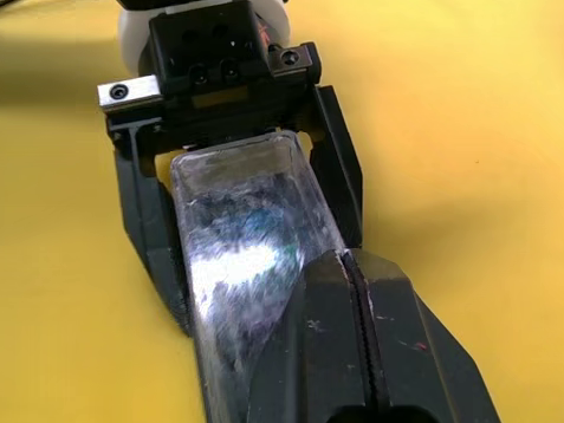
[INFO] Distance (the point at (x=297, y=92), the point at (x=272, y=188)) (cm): 4.5
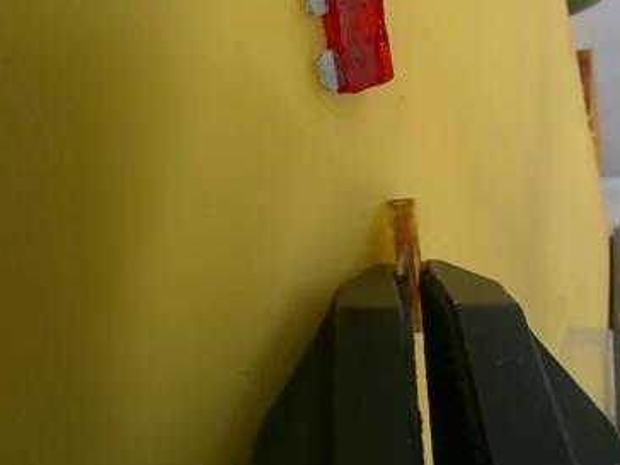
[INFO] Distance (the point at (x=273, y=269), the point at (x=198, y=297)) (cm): 1.4
